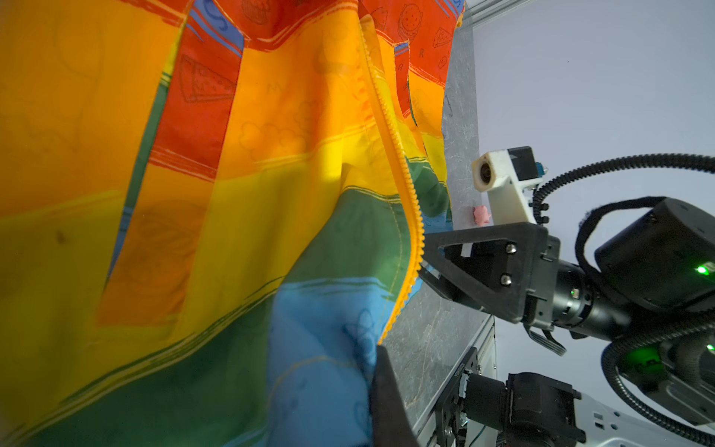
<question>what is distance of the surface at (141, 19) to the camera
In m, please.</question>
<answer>0.10 m</answer>
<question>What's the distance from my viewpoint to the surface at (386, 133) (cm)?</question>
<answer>12 cm</answer>
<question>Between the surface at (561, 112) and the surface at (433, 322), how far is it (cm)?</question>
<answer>56 cm</answer>
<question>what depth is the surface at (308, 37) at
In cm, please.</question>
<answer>14 cm</answer>
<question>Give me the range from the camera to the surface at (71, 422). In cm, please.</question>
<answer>8 cm</answer>
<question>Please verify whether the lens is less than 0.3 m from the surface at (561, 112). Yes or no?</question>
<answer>no</answer>
